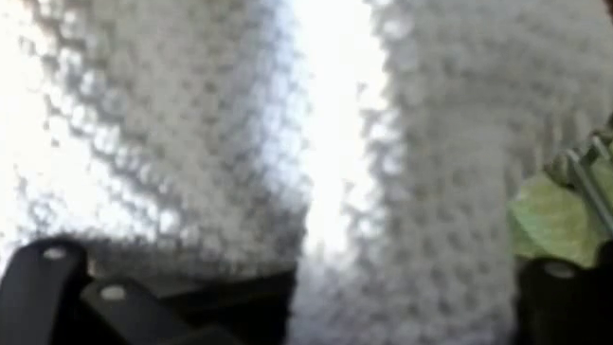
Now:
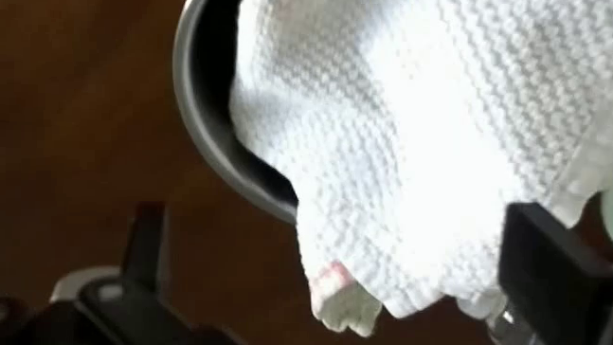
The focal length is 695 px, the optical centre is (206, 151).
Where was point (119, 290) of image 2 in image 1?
on the gripper
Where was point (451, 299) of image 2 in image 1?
hidden
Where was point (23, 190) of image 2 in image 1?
out of view
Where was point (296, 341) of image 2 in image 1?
out of view
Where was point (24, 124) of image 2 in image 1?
out of view
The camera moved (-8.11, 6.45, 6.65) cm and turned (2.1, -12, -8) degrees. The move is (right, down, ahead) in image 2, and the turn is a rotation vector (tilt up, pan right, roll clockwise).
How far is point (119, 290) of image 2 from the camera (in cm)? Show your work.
In image 1: it moves with the camera, so can't triangulate
Depth by eye ≈ 11.9 cm
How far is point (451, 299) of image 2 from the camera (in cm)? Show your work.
In image 1: hidden, so can't triangulate
Depth by eye ≈ 44.3 cm
